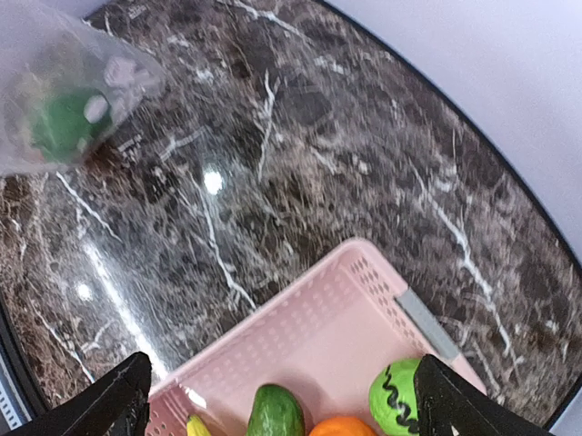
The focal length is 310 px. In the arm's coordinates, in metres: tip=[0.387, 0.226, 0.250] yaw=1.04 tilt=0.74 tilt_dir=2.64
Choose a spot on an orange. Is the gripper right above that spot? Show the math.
Orange: at (344, 424)
Going straight down, the gripper lands at: (289, 331)
Offset right in the image ≈ 0.053 m
Offset up in the image ≈ -0.092 m
Image right, in the arm's axes = (cos(yaw), sin(yaw)) = (cos(1.04), sin(1.04)) = (0.506, 0.862)
Image up, in the arm's axes = (-sin(yaw), cos(yaw)) = (-0.862, 0.506)
Move = offset right × image right + offset up × image up = 0.053 × (0.506, 0.862) + (-0.092) × (-0.862, 0.506) = (0.106, -0.001) m
Goal = tip + move = (0.387, 0.226) + (0.106, -0.001) = (0.493, 0.225) m
Length of the move = √(0.106² + (-0.001)²) = 0.106 m
Lined up (within 0.02 m)? 0.106 ≥ 0.02, so no
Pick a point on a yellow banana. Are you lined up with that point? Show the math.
Yellow banana: at (195, 424)
Going straight down, the gripper lands at: (289, 331)
Offset right in the image ≈ -0.092 m
Offset up in the image ≈ -0.099 m
Image right, in the arm's axes = (cos(yaw), sin(yaw)) = (cos(1.04), sin(1.04)) = (0.506, 0.862)
Image up, in the arm's axes = (-sin(yaw), cos(yaw)) = (-0.862, 0.506)
Move = offset right × image right + offset up × image up = -0.092 × (0.506, 0.862) + (-0.099) × (-0.862, 0.506) = (0.039, -0.129) m
Goal = tip + move = (0.387, 0.226) + (0.039, -0.129) = (0.426, 0.097) m
Length of the move = √(0.039² + (-0.129)²) = 0.135 m
Lined up (within 0.02 m)? 0.135 ≥ 0.02, so no
